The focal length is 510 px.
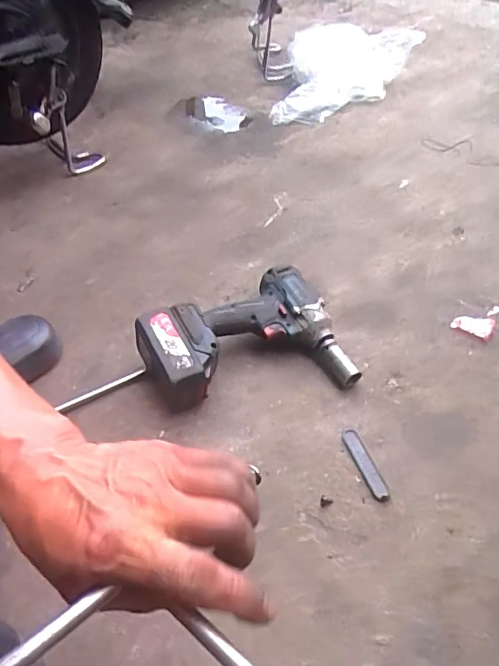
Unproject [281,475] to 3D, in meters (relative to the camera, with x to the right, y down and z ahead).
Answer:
(0.036, 0.161, 0.574)

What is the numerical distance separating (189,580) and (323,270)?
655 millimetres

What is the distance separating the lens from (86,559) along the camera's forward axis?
0.767 feet

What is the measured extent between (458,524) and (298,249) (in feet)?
1.57

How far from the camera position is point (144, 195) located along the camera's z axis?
3.322 ft

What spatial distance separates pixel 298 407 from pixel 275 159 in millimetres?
690

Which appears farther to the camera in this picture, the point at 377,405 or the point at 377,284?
the point at 377,284

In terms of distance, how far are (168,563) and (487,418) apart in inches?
20.32

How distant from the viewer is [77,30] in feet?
3.28

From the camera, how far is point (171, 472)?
0.26m

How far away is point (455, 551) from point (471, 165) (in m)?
0.79

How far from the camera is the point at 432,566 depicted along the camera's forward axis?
0.50m

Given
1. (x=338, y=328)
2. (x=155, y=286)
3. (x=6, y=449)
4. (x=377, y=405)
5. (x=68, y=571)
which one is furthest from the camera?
(x=155, y=286)

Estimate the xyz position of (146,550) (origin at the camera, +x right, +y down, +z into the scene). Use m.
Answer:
(-0.047, 0.099, 0.232)

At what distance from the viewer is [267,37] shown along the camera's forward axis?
1.67 metres

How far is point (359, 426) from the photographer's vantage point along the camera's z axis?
0.62 m

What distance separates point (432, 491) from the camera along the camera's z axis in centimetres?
56.0

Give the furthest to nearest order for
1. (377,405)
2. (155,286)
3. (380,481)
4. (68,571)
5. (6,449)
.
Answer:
(155,286), (377,405), (380,481), (6,449), (68,571)

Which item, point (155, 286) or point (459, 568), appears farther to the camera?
point (155, 286)

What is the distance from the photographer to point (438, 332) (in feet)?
2.38

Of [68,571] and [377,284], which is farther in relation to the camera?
[377,284]

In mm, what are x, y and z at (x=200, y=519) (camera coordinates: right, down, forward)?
(-23, 89, 243)

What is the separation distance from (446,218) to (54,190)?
0.77m
